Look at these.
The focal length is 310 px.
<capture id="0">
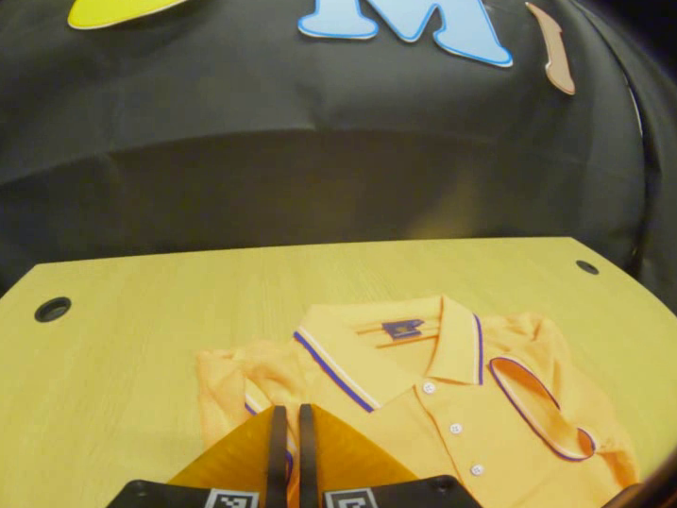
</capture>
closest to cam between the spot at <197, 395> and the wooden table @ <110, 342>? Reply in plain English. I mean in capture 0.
The spot at <197, 395> is closer to the camera.
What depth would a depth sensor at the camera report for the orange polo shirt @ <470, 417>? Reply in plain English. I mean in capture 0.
Looks like 162 millimetres.
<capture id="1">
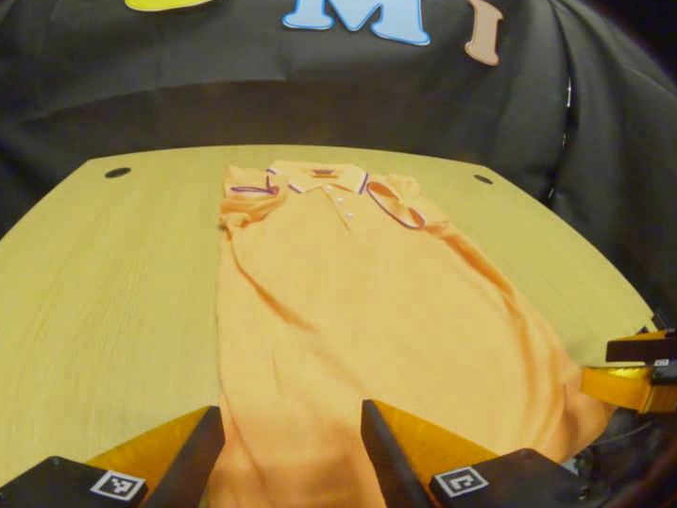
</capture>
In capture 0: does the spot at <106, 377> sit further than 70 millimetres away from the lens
yes
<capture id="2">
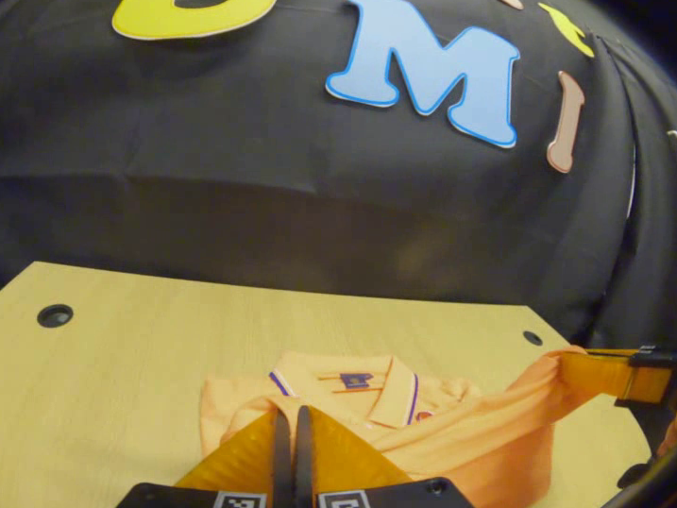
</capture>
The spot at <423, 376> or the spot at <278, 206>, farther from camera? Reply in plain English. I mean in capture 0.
Farther: the spot at <278, 206>
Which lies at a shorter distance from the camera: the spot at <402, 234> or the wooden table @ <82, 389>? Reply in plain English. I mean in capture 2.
The nearer one is the wooden table @ <82, 389>.
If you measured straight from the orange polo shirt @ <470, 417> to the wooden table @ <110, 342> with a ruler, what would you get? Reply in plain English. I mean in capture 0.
They're about 318 millimetres apart.
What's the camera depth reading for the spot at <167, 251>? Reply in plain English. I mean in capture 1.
Somewhere near 302 millimetres.
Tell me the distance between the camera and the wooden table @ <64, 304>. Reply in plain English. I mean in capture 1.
Around 206 millimetres.
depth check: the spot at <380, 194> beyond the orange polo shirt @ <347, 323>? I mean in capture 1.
yes
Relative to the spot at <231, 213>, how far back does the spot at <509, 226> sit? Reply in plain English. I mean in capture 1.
Around 154 millimetres, I think.
